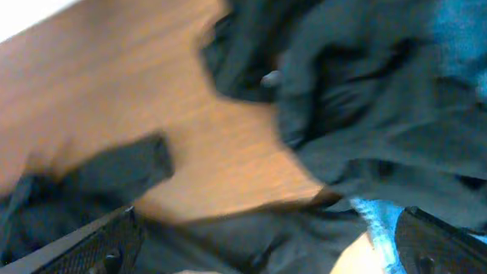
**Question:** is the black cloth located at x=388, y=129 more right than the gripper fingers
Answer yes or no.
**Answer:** yes

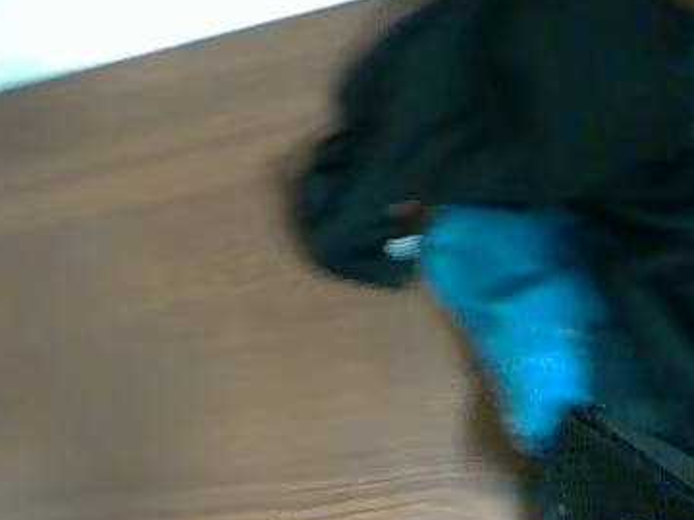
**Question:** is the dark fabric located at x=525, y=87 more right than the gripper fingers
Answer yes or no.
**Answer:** yes

